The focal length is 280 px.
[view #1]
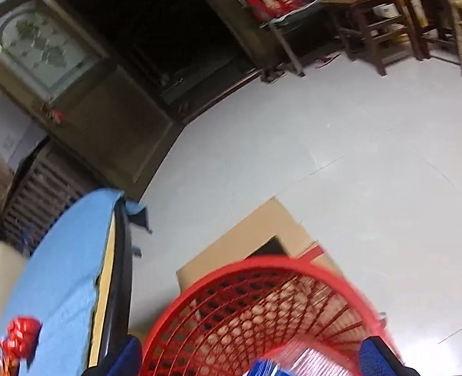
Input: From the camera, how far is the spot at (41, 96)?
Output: 1545 millimetres.
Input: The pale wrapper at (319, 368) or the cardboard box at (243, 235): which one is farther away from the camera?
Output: The cardboard box.
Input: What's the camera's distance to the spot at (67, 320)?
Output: 290 millimetres.
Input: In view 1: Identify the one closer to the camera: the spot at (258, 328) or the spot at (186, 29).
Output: The spot at (258, 328).
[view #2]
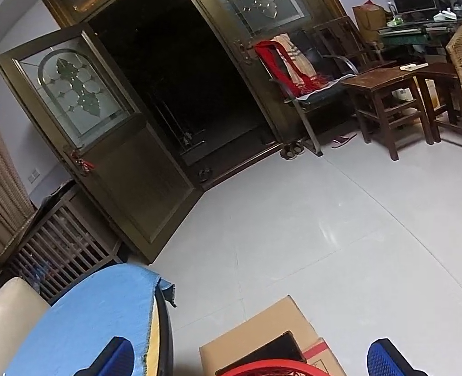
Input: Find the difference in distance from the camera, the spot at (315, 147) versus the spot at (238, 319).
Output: 922 millimetres.
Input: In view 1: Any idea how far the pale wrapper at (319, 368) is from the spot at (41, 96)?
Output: 2094 millimetres.
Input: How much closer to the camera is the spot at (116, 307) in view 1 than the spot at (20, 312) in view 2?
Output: 593 millimetres.
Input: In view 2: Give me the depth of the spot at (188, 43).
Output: 3384 millimetres.
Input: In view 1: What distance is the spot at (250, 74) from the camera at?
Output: 2540 millimetres.
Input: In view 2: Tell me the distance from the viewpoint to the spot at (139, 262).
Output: 2112 millimetres.
